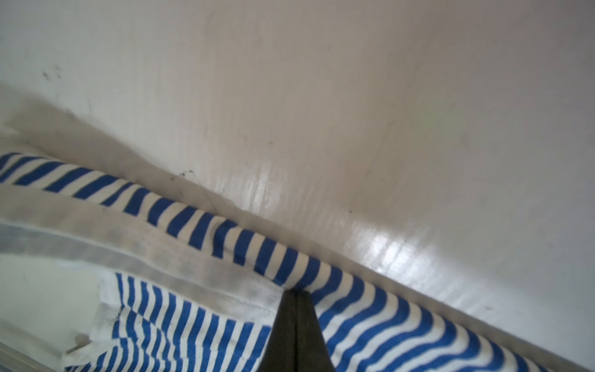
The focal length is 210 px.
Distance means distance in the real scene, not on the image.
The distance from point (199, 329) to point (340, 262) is 0.094 m.
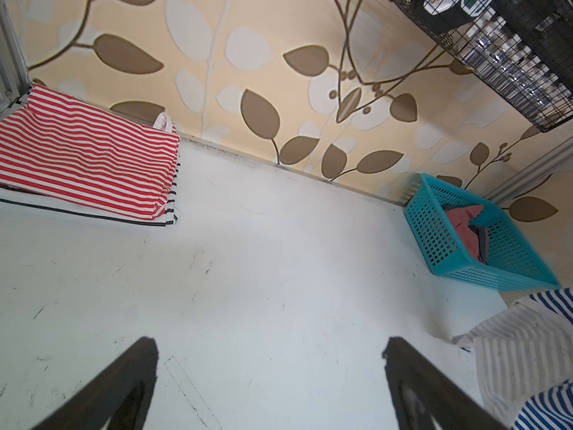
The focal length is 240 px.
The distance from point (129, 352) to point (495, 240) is 0.955 m.
